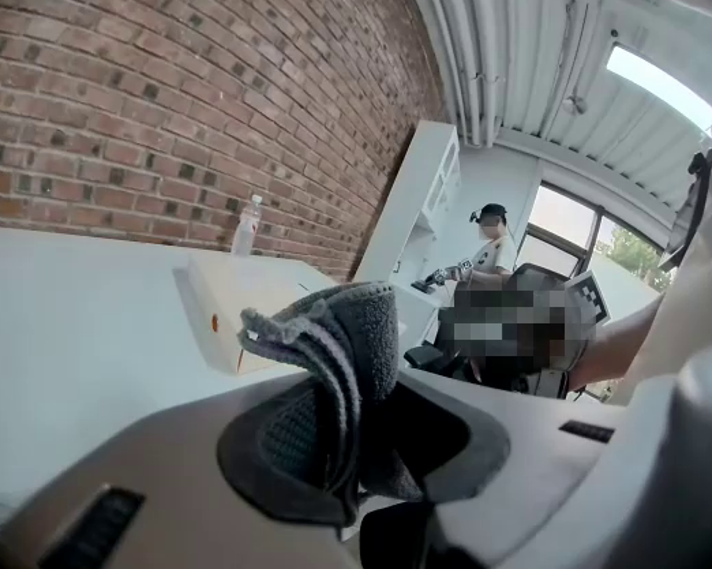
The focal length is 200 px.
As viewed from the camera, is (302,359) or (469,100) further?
(469,100)

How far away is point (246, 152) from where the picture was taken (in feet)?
1.884

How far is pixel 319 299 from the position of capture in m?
0.082

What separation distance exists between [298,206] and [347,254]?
1.887ft

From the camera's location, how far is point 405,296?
131.4 cm

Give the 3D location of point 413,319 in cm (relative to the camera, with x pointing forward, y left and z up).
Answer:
(128.8, -37.0, -23.0)

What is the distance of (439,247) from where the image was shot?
7.319ft

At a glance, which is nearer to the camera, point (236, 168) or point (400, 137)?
point (236, 168)

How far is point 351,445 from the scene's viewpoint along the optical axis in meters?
0.084

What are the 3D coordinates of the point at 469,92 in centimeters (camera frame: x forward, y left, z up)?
(118.1, -95.7, 160.1)

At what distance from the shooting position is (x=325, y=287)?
78.1cm

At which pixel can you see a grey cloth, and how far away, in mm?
(336, 356), 77 mm

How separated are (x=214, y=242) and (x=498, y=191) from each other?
2683 mm

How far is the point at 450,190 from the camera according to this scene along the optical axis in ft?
5.471

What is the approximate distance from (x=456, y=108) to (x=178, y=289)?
8.335ft

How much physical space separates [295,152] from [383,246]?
82.3 centimetres

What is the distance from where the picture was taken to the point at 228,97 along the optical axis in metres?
0.426

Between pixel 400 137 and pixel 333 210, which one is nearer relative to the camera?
pixel 333 210
